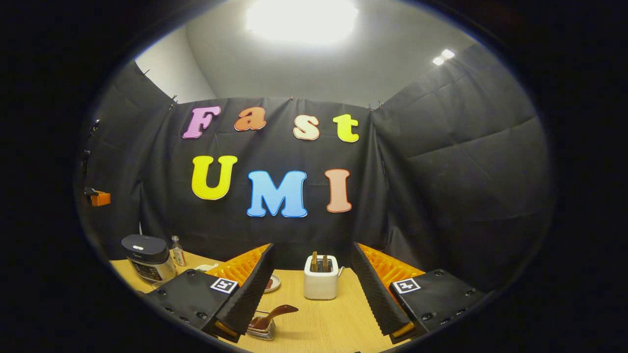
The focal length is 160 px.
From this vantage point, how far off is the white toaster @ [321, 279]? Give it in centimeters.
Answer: approximately 42.4cm
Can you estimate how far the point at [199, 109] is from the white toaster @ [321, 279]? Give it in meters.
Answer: approximately 1.567m
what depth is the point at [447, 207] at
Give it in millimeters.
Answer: approximately 501mm
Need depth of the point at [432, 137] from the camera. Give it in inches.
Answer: approximately 24.1in
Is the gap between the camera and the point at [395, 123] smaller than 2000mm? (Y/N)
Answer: Y
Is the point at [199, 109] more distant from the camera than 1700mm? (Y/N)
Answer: N
